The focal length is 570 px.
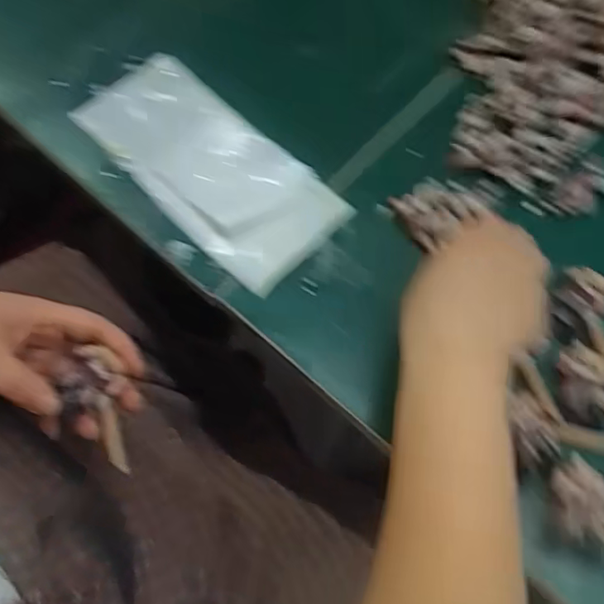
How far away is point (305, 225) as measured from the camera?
1.372 ft

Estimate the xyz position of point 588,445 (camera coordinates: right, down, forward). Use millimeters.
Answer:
(184, 92, 364)

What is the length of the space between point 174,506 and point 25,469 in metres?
0.11

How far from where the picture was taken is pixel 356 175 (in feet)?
1.46

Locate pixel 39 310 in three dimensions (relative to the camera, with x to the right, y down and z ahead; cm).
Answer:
(-16.4, 0.5, 35.4)

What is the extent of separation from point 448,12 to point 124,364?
16.42 inches

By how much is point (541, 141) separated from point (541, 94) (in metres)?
0.05

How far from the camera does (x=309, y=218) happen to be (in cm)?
42.0

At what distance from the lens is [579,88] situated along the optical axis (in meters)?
0.47

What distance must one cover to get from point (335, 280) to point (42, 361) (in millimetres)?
207

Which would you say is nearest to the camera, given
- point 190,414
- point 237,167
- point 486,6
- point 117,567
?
point 117,567

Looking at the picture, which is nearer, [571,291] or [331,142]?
[571,291]

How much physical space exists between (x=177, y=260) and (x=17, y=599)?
230 millimetres

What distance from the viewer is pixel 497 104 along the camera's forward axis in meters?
0.47

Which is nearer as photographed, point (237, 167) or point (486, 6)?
point (237, 167)

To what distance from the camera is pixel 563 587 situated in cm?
34.5

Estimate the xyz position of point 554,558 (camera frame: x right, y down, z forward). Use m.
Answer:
(0.156, 0.159, 0.349)

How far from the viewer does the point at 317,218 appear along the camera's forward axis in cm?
42.2

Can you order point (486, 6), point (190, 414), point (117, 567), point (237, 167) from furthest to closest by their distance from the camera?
point (190, 414)
point (486, 6)
point (237, 167)
point (117, 567)

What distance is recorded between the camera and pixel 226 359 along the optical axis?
0.58 meters

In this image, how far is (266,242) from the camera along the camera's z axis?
414 mm

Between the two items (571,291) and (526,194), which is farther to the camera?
(526,194)

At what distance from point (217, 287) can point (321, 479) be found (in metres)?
0.29
